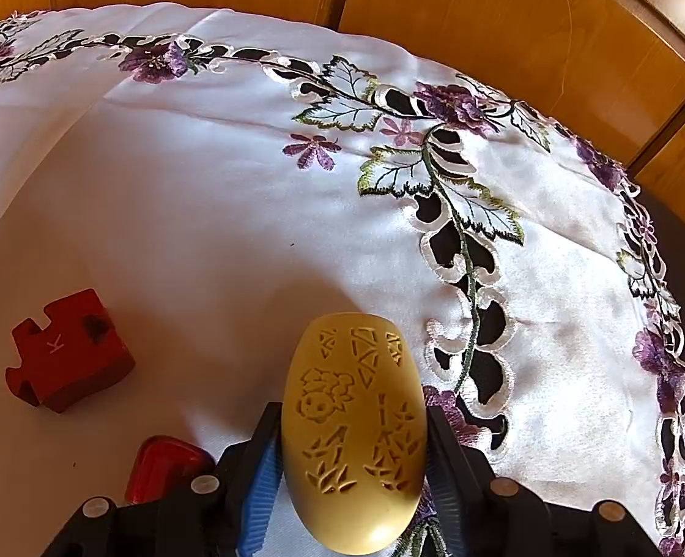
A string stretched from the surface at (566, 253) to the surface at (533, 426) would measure 111mm.
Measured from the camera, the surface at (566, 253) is 195mm away.
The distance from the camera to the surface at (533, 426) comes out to 135mm.
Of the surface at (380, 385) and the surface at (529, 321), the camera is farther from the surface at (529, 321).
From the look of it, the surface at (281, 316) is 138mm from the camera.
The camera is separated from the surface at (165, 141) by 167mm.
